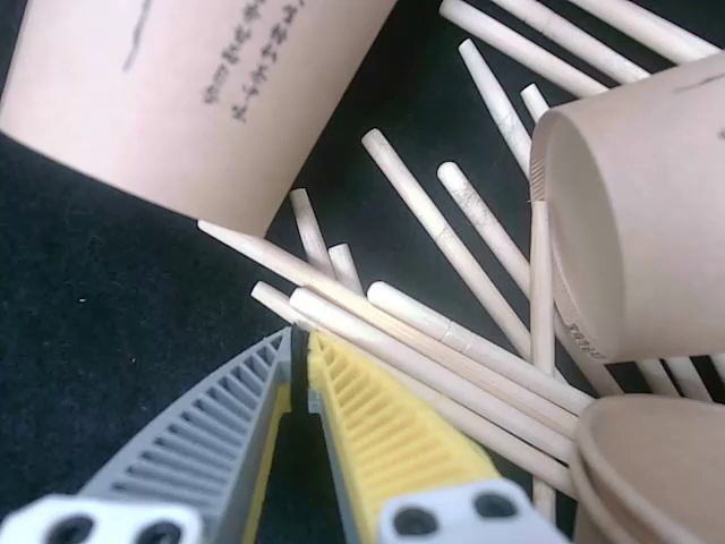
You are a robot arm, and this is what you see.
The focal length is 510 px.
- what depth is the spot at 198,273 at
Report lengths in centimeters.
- about 13.3cm
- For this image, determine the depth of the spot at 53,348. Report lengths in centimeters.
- about 13.0cm
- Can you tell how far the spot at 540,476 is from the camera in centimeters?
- about 12.7cm
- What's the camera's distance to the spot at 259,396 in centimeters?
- about 10.5cm
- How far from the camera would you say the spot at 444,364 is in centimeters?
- about 12.9cm
